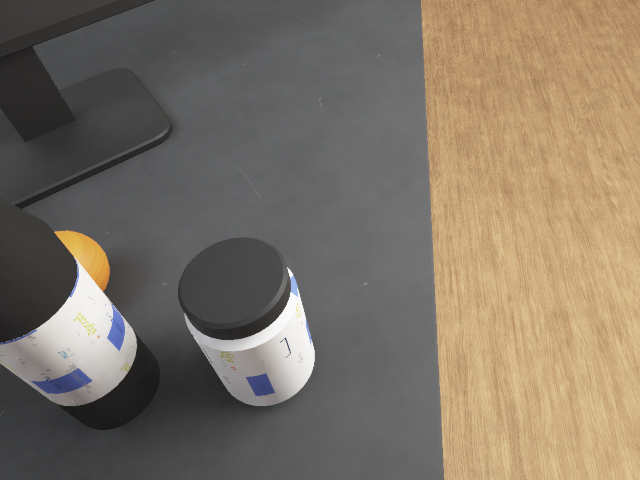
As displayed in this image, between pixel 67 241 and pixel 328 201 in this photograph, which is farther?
pixel 328 201

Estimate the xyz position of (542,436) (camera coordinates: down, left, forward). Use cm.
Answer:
(40.1, -45.4, 101.1)

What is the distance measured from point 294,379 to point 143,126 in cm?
33.5

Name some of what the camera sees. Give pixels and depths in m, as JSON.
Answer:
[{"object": "jar", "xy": [248, 319], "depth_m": 0.241}]

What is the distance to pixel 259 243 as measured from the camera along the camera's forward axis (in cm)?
27.0

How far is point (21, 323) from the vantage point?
0.225m

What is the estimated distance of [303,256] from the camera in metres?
0.388

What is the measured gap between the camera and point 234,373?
27.4 cm

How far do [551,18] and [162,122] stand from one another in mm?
2039

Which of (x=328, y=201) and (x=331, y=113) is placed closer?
(x=328, y=201)

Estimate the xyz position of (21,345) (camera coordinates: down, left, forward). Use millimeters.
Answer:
(50, 141, 234)

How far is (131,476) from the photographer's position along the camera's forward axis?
0.972 ft

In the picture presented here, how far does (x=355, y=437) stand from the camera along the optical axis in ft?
0.969

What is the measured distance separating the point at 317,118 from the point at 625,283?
1.059 meters

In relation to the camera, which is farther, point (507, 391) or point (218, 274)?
point (507, 391)

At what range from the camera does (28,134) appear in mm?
513

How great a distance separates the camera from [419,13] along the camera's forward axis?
0.612m

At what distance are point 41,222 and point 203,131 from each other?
291mm
